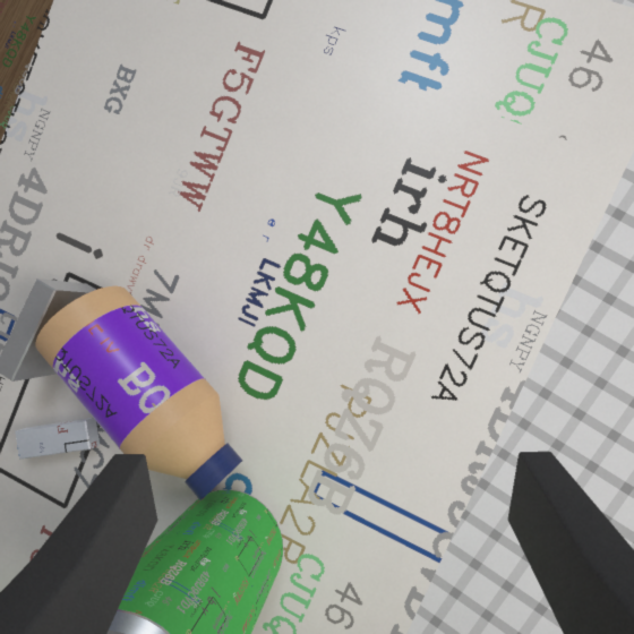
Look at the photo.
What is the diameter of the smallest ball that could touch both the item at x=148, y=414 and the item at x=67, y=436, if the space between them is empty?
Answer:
0.027m
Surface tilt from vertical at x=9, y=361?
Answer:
90°
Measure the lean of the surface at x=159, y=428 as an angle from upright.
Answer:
75°
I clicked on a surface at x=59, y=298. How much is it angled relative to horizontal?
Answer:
89°
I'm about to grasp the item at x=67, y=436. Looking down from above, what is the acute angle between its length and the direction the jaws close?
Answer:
9°
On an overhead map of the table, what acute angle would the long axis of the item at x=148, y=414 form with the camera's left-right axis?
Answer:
47°
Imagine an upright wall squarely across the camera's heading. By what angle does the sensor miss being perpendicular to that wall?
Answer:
9°
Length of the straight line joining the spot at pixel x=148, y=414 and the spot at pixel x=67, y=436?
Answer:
0.096m
